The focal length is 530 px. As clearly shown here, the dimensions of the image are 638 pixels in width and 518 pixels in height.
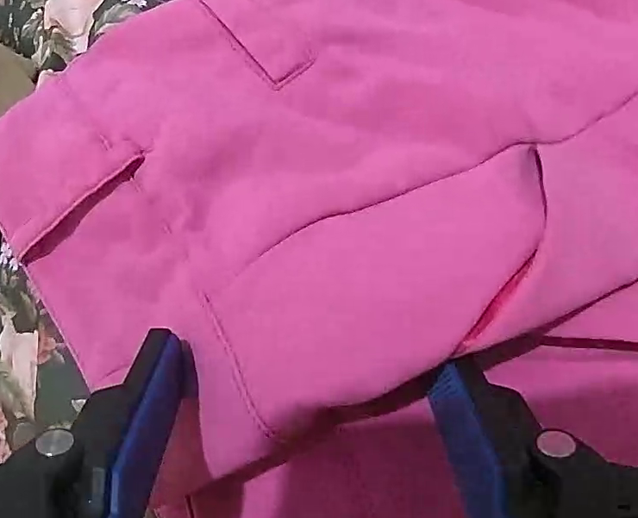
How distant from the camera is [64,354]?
17.0 cm

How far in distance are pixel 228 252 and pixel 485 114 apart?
0.083 meters

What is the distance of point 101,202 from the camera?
5.47 inches

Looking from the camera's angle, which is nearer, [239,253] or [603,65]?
[239,253]

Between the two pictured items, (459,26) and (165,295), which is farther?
(459,26)

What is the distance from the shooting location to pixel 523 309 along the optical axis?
0.354 ft

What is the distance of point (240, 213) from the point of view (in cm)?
13.4

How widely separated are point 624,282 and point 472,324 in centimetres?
4.5

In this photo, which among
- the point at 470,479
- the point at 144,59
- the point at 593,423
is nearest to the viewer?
the point at 470,479

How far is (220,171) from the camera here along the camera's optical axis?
0.139 m

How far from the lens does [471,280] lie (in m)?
0.111

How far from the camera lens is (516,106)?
146 millimetres

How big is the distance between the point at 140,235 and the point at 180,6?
8.3 cm

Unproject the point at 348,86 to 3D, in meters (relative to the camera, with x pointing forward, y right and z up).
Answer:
(0.147, 0.009, 0.050)

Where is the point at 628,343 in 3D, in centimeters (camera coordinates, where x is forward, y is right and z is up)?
(11.1, 7.4, -2.2)

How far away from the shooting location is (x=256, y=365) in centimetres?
11.2

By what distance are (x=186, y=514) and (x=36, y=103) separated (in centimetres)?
13.5

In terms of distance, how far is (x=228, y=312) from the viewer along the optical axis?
123mm

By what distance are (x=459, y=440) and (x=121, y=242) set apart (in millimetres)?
99

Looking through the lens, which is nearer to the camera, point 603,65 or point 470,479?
point 470,479

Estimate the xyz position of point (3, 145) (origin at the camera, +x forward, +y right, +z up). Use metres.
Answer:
(0.147, -0.102, 0.035)

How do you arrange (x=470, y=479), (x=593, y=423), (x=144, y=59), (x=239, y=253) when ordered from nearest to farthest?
(x=470, y=479)
(x=593, y=423)
(x=239, y=253)
(x=144, y=59)

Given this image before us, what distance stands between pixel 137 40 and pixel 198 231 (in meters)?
0.073
